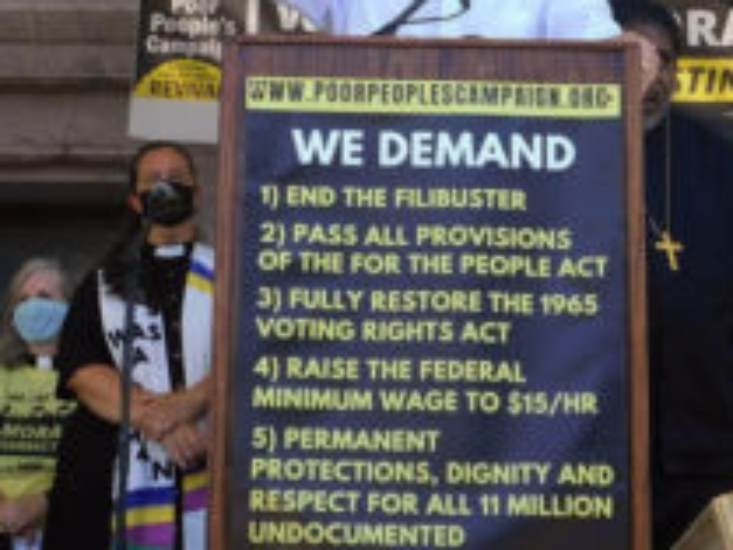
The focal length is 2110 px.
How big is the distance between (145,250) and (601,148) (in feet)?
6.65

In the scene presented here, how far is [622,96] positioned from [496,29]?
613 mm

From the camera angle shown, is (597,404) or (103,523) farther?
(103,523)

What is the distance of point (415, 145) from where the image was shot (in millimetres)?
3707

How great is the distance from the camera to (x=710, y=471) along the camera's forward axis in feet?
13.8

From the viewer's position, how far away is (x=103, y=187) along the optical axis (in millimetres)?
12569

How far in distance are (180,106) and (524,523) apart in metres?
5.99

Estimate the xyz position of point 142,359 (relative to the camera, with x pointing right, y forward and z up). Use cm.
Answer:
(-57, 539, -21)

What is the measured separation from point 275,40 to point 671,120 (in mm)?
1108

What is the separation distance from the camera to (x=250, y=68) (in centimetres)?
371

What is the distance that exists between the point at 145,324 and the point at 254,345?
5.98ft

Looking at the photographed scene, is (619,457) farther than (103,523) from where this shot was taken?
No

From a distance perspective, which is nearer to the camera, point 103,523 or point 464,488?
point 464,488

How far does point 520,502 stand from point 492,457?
0.30 ft

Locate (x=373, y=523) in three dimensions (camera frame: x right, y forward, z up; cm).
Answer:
(1, 356, -42)

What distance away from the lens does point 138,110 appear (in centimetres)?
931

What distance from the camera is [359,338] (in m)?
3.64

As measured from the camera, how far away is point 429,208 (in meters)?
3.70

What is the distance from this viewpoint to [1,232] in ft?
42.5

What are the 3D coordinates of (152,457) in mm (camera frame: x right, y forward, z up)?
(-522, 5191, -444)

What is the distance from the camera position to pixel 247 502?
3.57m
